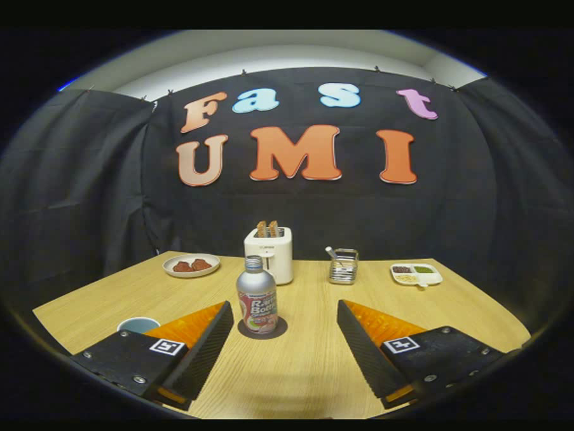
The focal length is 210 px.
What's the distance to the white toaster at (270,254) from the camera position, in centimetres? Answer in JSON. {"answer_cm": 58.5}
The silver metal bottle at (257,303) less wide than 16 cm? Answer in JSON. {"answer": true}
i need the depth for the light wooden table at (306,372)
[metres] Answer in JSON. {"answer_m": 0.247}
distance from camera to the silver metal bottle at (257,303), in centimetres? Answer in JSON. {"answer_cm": 33.0}
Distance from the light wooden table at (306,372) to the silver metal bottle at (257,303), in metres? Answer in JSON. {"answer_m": 0.165}
